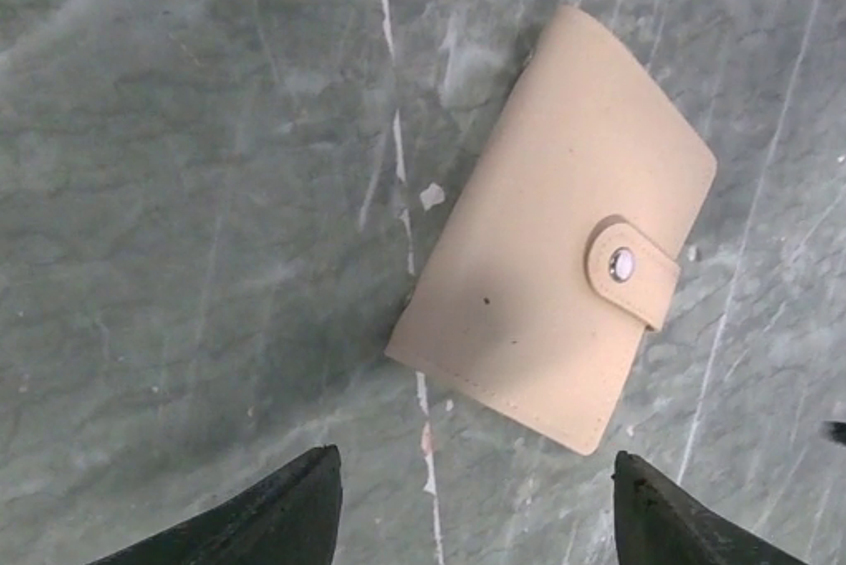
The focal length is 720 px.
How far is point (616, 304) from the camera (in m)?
0.21
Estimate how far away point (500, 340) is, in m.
0.20
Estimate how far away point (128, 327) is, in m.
0.16
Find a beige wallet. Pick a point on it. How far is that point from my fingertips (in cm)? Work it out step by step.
Where the fingertips would meet: pixel (475, 464), depth ≈ 14.9 cm
Beige wallet: pixel (548, 280), depth ≈ 19.6 cm
Forward = object depth - fingertip depth = 19.6 - 14.9 = 4.7 cm
Right of the fingertips ≈ 1.8 cm
Down from the fingertips ≈ -4.5 cm
Total distance = √(forward² + right² + down²) = √(4.7² + 1.8² + (-4.5)²) = 6.8 cm
